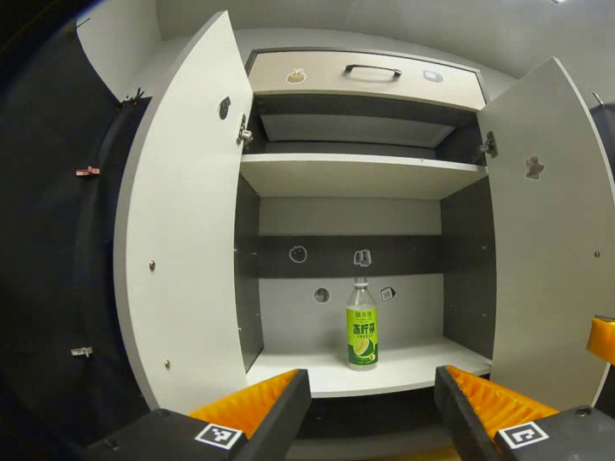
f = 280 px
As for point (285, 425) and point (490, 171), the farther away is point (490, 171).
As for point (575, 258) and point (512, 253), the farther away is point (512, 253).
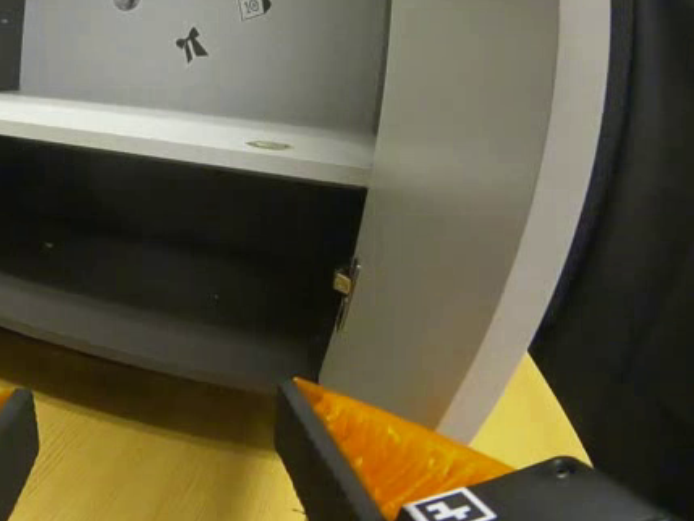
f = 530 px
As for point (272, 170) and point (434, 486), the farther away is point (272, 170).
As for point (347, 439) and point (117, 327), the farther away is point (117, 327).
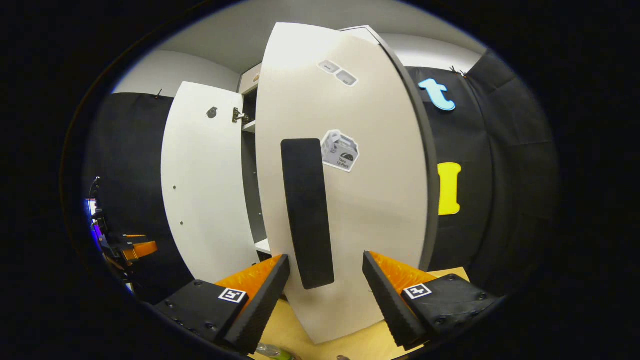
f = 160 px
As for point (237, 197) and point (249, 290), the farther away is point (237, 197).
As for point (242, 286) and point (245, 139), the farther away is point (245, 139).
